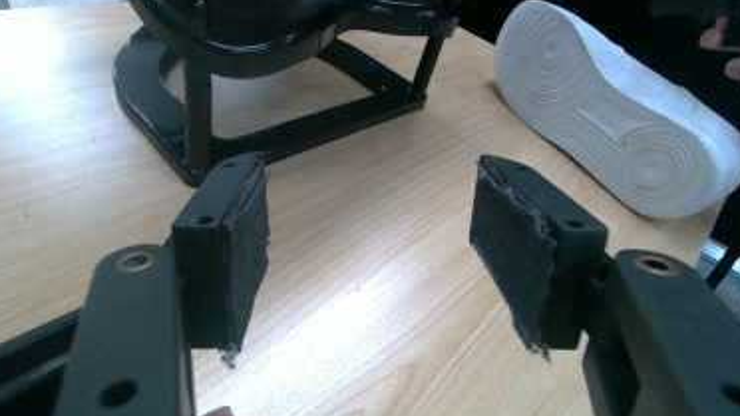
Roughly how long would you say the white sneaker at (663, 152) is? Round it. Reply in plain English.
About 26 cm.
